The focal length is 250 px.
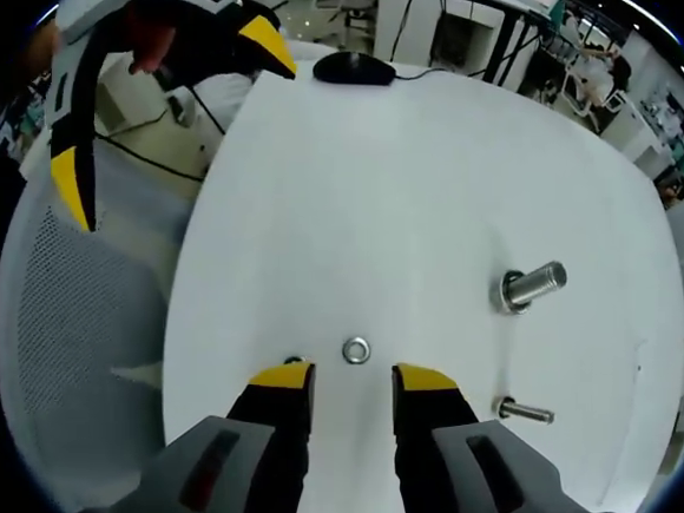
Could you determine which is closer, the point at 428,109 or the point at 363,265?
the point at 363,265

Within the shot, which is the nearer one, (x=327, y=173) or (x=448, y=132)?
(x=327, y=173)

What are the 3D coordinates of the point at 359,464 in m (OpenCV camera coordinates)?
(0.012, 0.145, 0.130)

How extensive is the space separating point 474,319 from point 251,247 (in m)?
0.18

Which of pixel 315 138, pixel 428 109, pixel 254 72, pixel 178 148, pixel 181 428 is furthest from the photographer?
pixel 178 148

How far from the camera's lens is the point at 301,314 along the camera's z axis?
171 millimetres

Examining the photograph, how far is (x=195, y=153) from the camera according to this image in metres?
1.09

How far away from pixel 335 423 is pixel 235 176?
22.6cm

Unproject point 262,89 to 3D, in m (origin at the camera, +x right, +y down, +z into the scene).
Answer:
(-0.108, -0.228, 0.273)

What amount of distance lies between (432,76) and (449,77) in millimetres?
34

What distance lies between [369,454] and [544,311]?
7.36 inches

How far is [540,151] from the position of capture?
240 mm

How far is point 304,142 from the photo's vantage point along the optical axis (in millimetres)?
230

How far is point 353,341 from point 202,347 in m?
0.12

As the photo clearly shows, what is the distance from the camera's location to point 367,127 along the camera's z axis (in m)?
0.24

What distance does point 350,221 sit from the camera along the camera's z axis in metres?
0.20

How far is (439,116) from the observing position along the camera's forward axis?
0.25 m

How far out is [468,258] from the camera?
7.28 inches

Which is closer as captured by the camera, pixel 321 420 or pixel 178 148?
pixel 321 420

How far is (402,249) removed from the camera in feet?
0.62

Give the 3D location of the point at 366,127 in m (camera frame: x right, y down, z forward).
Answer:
(0.025, -0.134, 0.237)

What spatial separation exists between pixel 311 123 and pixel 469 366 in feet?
0.89

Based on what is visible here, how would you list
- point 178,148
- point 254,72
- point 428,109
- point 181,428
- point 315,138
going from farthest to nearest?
point 178,148
point 254,72
point 428,109
point 315,138
point 181,428
